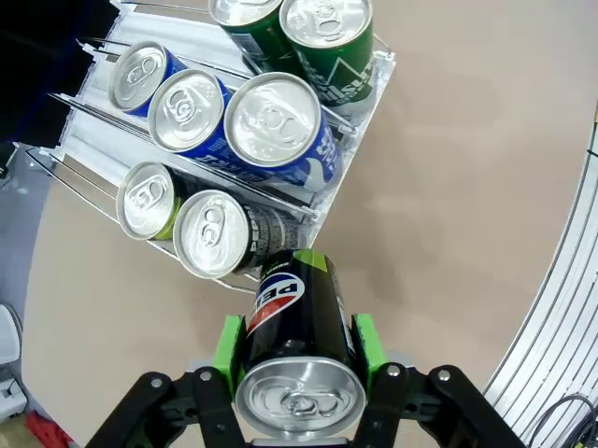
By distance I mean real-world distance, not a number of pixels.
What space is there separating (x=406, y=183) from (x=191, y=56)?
268mm

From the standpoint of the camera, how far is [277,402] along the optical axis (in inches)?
4.34

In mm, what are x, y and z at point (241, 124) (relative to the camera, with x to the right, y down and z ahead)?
(-32, -54, 171)

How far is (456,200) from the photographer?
0.924ft

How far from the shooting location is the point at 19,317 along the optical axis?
5.146 ft

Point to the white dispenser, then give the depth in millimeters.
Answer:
(85, 147), 362 millimeters

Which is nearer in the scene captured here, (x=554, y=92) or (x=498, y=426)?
(x=498, y=426)

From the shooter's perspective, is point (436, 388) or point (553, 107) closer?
point (436, 388)

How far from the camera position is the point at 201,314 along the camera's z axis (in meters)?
0.33

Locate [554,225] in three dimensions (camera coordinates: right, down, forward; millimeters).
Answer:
(245, -1, 260)

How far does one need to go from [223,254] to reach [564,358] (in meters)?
0.51

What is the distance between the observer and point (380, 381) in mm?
97

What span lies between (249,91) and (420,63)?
0.663 feet

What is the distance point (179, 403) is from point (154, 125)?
158 mm

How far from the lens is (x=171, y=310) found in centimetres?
34.0

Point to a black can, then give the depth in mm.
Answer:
(289, 309), 132 mm

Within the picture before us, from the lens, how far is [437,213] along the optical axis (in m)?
0.28

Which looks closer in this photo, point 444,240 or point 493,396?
point 444,240

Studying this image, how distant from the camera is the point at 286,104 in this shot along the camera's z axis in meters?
0.17
